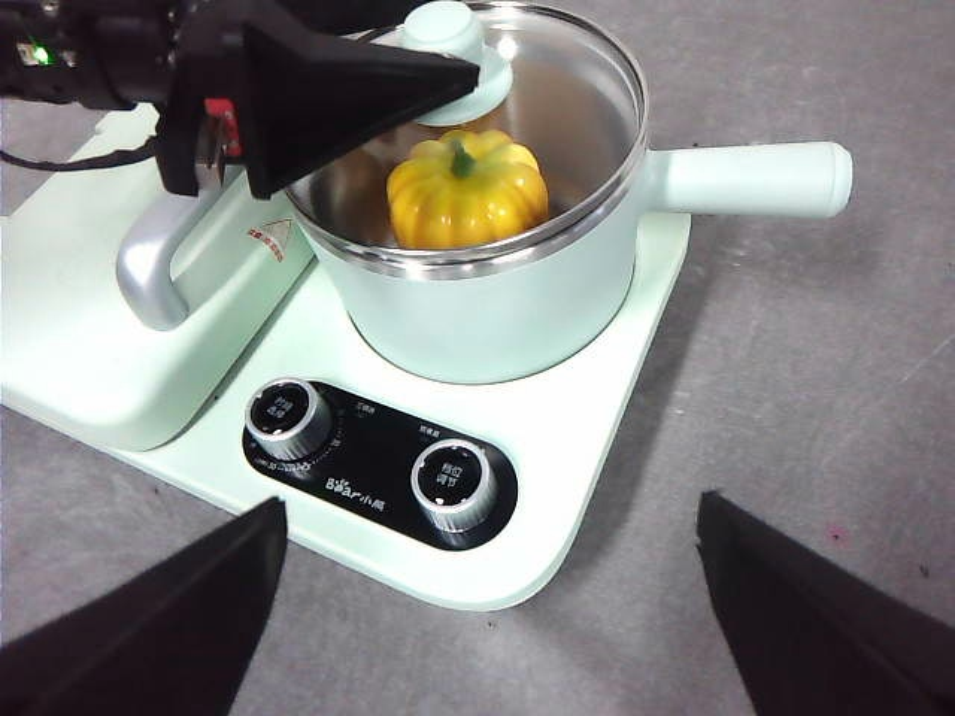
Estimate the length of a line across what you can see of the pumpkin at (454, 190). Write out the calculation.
Real size ≈ 7.5 cm
Edge pixels: (389, 207), (539, 169)
Size in the image = sqrt((539 - 389)^2 + (207 - 169)^2) = 155 px
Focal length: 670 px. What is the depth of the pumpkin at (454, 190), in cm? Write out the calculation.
Distance = focal length * real size / size in the image = 670 * 7.5 / 155 = 32.4 cm
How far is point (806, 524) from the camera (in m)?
0.314
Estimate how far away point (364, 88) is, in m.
0.234
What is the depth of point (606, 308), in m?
0.311
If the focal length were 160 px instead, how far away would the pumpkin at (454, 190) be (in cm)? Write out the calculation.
Distance = focal length * real size / size in the image = 160 * 7.5 / 155 = 7.7 cm
